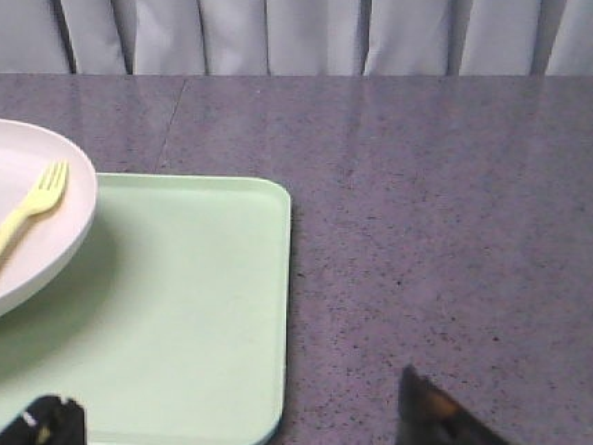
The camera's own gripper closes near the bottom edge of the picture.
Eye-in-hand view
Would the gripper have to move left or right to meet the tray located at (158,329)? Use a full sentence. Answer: To grasp the tray, the jaws have to slide left.
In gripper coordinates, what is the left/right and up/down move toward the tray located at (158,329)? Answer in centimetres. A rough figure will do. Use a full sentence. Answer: The sideways and vertical offset from the gripper's axis to the tray located at (158,329) is 4 centimetres to the left and 12 centimetres down.
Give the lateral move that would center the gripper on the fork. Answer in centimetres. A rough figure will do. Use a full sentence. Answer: I need to move sideways to line up with the fork, and the move is 13 centimetres to the left.
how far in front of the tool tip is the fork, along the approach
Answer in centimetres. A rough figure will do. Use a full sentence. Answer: Moving straight along its axis, the tool tip reaches the level of the fork after 38 centimetres.
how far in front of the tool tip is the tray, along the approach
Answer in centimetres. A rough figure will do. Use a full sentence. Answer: The remaining forward travel before the fingers are even with the tray is 27 centimetres.
